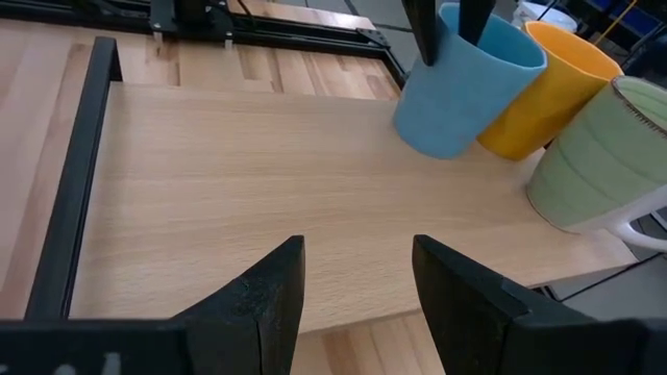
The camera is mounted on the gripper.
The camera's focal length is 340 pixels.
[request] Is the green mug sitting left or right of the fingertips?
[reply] right
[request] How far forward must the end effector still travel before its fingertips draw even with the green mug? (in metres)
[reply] 0.126 m
